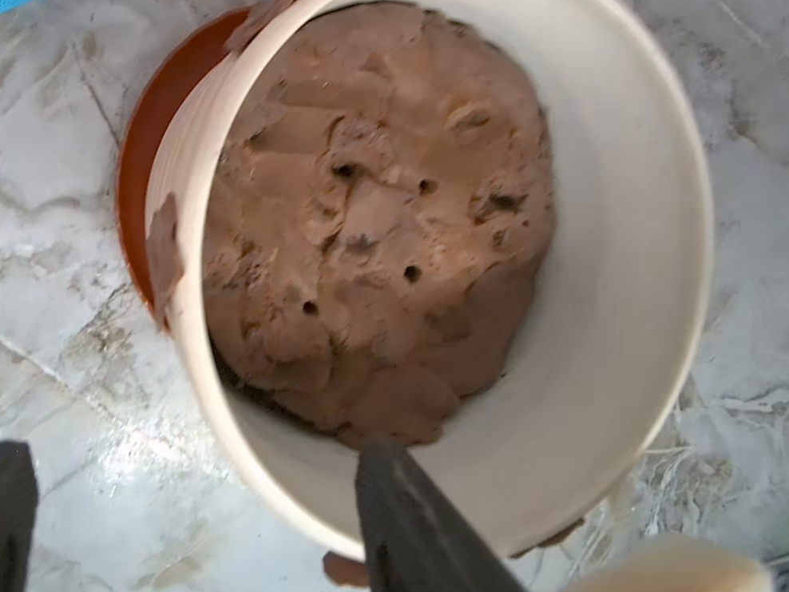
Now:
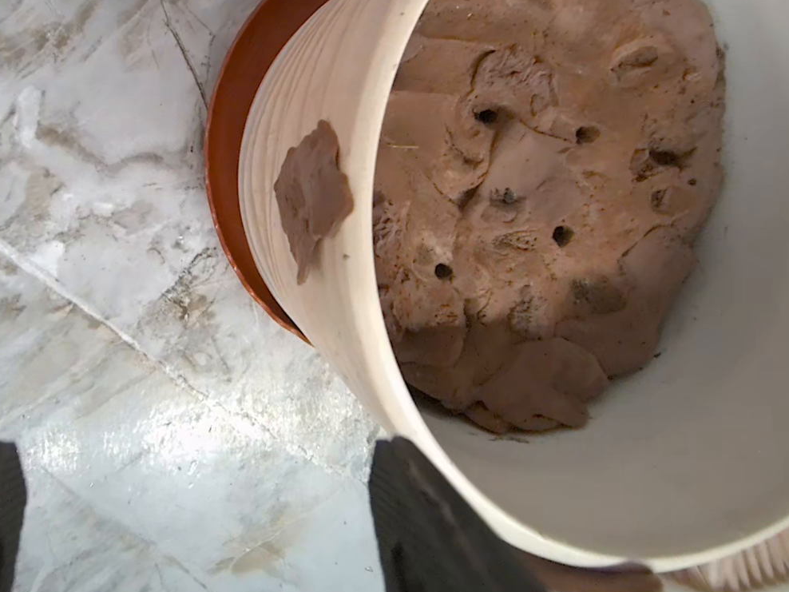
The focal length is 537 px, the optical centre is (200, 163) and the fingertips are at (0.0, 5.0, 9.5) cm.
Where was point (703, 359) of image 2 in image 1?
[537, 379]
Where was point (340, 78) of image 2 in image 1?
[185, 157]
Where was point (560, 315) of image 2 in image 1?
[413, 343]
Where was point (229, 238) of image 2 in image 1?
[139, 276]
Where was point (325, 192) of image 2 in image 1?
[165, 258]
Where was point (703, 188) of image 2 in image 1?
[535, 228]
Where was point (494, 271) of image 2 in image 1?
[354, 307]
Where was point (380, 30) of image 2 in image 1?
[211, 119]
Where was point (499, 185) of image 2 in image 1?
[355, 232]
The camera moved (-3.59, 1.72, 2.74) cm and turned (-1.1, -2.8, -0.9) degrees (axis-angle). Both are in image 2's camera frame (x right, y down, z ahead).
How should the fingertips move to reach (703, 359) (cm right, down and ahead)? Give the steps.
Same point in image 1: (537, 379)
Lens distortion: small
Corrected for the turn = (537, 379) rotated by (1.1, 2.8, 0.9) degrees = (568, 379)
Shift in x = 568 - 703 = -135 px
Pixels from centre = 568 - 200 = 368 px
Depth = (focal length · move right - pixels from centre · move ahead) / shift = (537 · (-3.59) - 368 · 2.74) / (-135) = (-1927.83 - 1008.32) / (-135) = -2936.15 / (-135) = 21.7 cm
Right of the camera ≈ 20.4 cm
Down from the camera ≈ 7.4 cm
From the fingertips = (right, down, depth) - fingertips = (20.4, 7.4, 21.7) - (0.0, 5.0, 9.5) = (20.4, 2.4, 12.2) cm
If I closed now, would that point be between the fingertips? no
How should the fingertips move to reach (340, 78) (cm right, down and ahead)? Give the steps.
Same point in image 1: (185, 157)
Lens distortion: small
Corrected for the turn = (185, 157) rotated by (1.1, 2.8, 0.9) degrees = (211, 147)
Shift in x = 211 - 340 = -129 px
Pixels from centre = 211 - 200 = 11 px
Depth = (focal length · move right - pixels from centre · move ahead) / shift = (537 · (-3.59) - 11 · 2.74) / (-129) = (-1927.83 - 30.14) / (-129) = -1957.97 / (-129) = 15.2 cm
Right of the camera ≈ 4.0 cm
Down from the camera ≈ -2.2 cm
From the fingertips = (right, down, depth) - fingertips = (4.0, -2.2, 15.2) - (0.0, 5.0, 9.5) = (4.0, -7.2, 5.7) cm
If I closed now, would that point be between the fingertips? no
